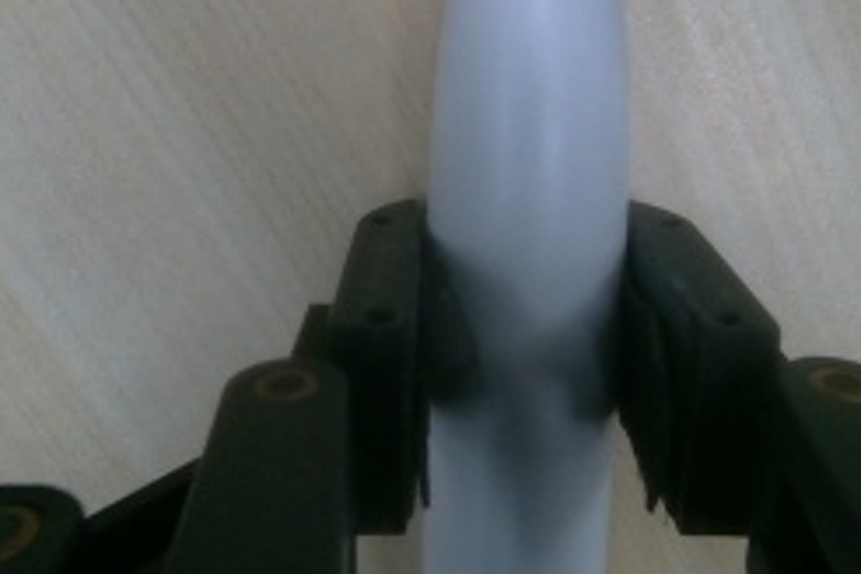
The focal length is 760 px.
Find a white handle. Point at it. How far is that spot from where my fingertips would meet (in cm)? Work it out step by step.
Where the fingertips would meet: pixel (506, 254), depth ≈ 11.2 cm
White handle: pixel (530, 141), depth ≈ 7.7 cm
Ahead = object depth - fingertip depth = 7.7 - 11.2 = -3.5 cm
Right of the fingertips ≈ 0.0 cm
Down from the fingertips ≈ -1.3 cm
Total distance = √(ahead² + right² + down²) = √((-3.5)² + 0.0² + (-1.3)²) = 3.7 cm
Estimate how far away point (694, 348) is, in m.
0.07
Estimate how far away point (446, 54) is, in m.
0.08
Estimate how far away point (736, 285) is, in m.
0.07
